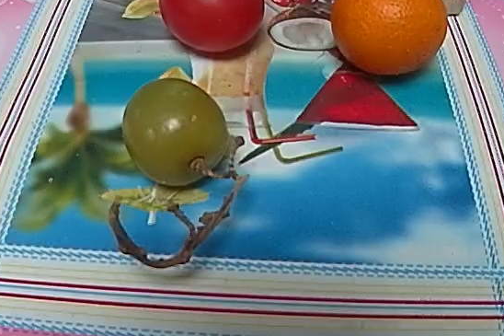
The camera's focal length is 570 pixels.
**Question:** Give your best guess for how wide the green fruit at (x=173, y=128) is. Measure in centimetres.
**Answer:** 2.4cm

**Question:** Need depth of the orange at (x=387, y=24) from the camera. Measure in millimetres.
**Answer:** 147mm

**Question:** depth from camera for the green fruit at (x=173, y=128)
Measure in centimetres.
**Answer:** 12.9cm

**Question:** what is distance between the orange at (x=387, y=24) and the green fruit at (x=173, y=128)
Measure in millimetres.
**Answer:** 68mm

